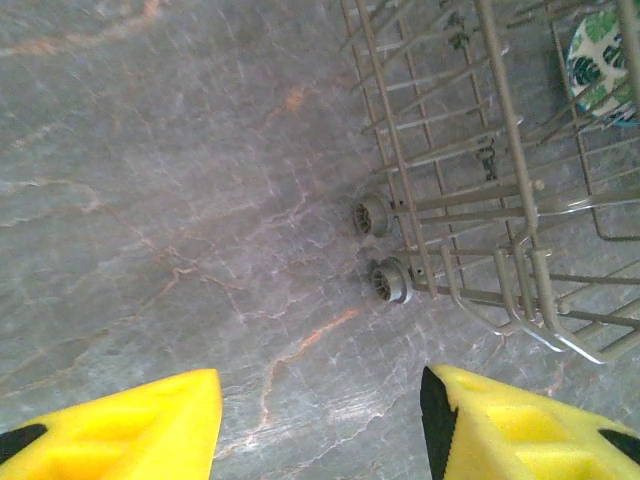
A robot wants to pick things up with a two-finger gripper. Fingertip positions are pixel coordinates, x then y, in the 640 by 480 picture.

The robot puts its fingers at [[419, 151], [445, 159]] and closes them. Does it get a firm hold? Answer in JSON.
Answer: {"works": false, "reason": "too_narrow"}

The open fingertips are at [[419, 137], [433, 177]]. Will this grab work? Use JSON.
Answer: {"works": true}

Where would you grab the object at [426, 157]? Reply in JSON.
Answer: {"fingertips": [[422, 138], [433, 174]]}

